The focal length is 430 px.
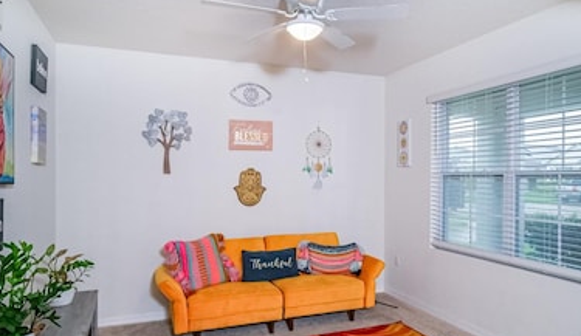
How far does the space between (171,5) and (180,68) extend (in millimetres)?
1243

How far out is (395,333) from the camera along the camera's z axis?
3.52 metres

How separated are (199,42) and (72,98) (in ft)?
4.12

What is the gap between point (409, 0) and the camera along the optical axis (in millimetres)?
2875

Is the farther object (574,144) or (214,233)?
(214,233)

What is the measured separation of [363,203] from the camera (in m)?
4.92

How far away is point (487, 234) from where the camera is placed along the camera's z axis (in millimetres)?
3479

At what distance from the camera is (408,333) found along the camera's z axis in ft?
11.5

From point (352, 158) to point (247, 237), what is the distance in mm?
1509

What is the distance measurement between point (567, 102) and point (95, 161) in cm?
394

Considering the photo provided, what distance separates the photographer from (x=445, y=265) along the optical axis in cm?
387

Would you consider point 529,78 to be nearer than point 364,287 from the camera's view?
Yes

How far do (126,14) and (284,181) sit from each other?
84.0 inches

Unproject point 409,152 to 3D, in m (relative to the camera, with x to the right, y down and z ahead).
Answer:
(1.30, -0.16, 4.51)

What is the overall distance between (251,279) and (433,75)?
264 cm

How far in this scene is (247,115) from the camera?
4.54 m

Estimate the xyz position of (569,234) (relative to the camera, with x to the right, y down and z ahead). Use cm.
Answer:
(194, 46, 274)

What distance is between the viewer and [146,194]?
13.9 ft

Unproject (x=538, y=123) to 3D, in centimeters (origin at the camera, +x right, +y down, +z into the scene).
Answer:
(185, -33, 301)

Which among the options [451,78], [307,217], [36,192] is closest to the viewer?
[36,192]

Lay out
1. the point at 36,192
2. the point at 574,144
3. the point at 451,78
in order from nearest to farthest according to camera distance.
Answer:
the point at 574,144, the point at 36,192, the point at 451,78

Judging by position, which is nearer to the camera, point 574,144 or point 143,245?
point 574,144

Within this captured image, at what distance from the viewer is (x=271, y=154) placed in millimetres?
4609
